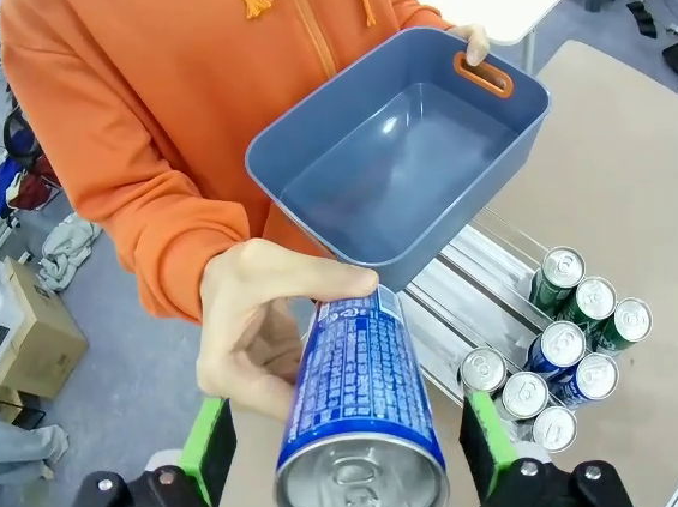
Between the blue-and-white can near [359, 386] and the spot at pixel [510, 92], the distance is four hundred thirteen millimetres.
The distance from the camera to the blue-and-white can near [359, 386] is one hundred twenty-two millimetres.
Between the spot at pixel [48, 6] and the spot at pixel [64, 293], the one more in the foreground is the spot at pixel [48, 6].
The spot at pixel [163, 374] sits one thousand six hundred fifty-nine millimetres from the camera.
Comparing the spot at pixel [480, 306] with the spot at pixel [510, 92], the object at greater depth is the spot at pixel [480, 306].
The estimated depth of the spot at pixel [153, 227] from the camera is three hundred nineteen millimetres.
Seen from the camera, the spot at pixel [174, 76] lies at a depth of three hundred seventy-one millimetres.
